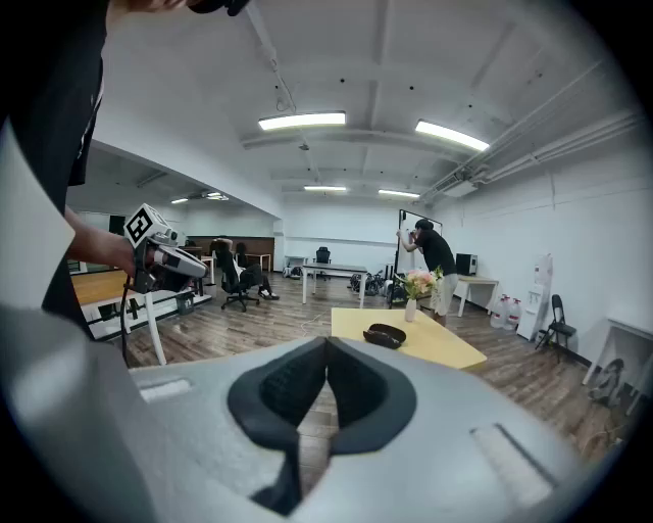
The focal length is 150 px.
Prompt: Tell me the distance between the camera and point (x=369, y=291). Answer in metres.
Response: 3.82 meters

Prompt: Tell me the distance between the camera and the person seen at (x=436, y=258). Answer in metres.
Response: 1.48 meters

Prompt: Tell me the distance between the camera and the vase seen at (x=410, y=305). Answer in metres.
Response: 0.79 meters

Prompt: Tell me the distance between the camera and the case seen at (x=385, y=336). Answer in metres.
Response: 0.57 meters

